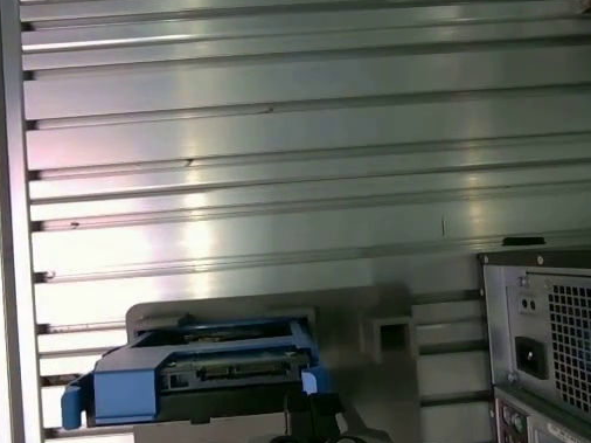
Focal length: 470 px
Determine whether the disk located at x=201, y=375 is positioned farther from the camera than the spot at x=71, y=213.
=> no
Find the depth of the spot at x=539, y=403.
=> approx. 30.5 cm
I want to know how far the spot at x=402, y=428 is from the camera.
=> approx. 35.2 cm
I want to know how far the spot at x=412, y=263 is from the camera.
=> approx. 36.8 cm
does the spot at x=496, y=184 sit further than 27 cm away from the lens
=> yes
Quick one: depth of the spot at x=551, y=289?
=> approx. 29.9 cm
